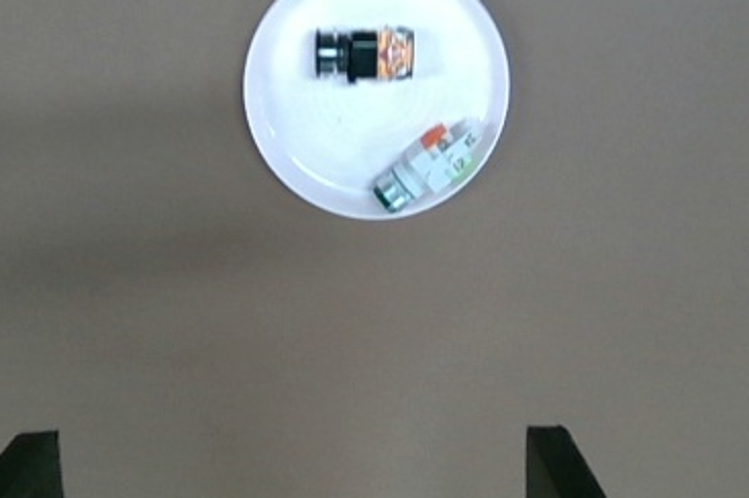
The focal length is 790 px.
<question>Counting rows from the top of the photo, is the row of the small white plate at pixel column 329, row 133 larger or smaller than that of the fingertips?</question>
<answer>Smaller.</answer>
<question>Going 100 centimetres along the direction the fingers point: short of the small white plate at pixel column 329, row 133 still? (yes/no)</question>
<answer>No.</answer>
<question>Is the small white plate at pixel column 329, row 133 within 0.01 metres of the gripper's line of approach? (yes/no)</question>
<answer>No.</answer>
